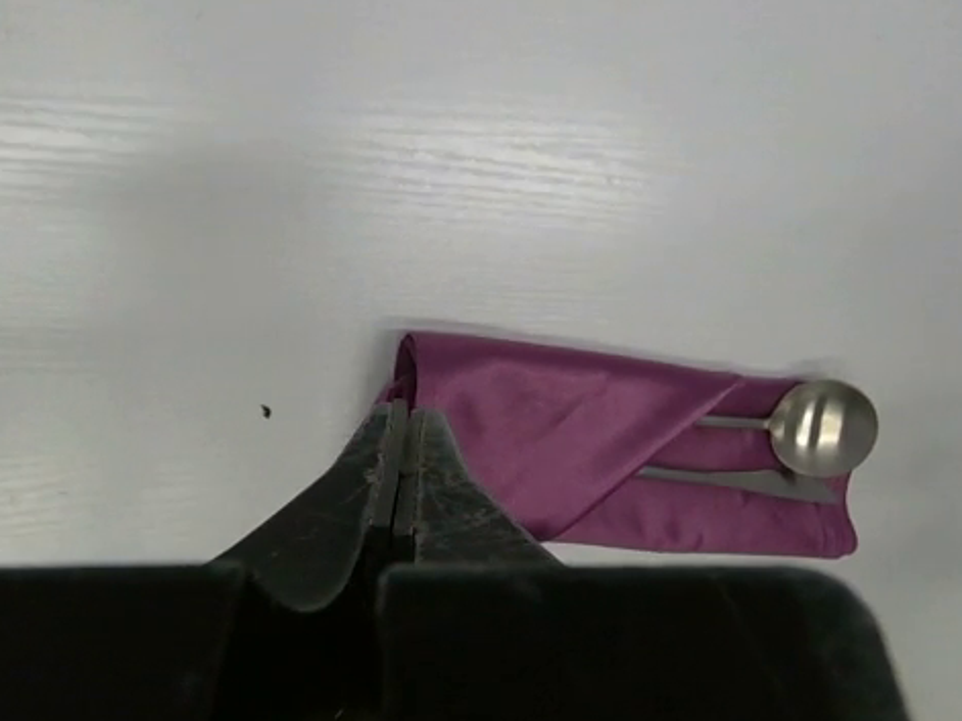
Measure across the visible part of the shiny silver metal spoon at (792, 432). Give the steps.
True size ~ 3.8 cm
Endpoints: (781, 399), (807, 475)
Size in pixels = sqrt((807 - 781)**2 + (475 - 399)**2) = 80 px
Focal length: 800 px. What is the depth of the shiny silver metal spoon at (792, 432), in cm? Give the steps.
Depth = focal length * true size / size in pixels = 800 * 3.8 / 80 = 38.0 cm
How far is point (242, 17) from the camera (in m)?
0.285
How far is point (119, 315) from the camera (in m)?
0.287
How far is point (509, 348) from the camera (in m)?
0.331
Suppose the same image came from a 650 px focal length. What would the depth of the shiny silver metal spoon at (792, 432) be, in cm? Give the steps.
Depth = focal length * true size / size in pixels = 650 * 3.8 / 80 = 30.9 cm
